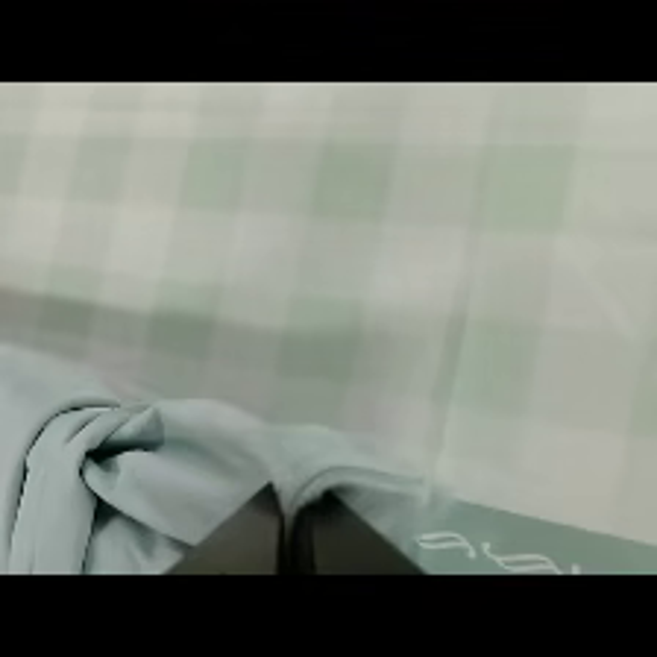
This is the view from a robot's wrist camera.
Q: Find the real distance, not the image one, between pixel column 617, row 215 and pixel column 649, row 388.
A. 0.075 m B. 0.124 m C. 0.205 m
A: A
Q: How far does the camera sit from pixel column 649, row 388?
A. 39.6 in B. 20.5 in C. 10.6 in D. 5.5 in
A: C
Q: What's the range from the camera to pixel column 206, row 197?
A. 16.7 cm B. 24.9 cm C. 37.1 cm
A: C
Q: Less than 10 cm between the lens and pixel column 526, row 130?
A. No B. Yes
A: A
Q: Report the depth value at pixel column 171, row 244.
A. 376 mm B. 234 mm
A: A
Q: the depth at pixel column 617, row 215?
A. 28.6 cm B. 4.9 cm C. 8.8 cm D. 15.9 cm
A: A
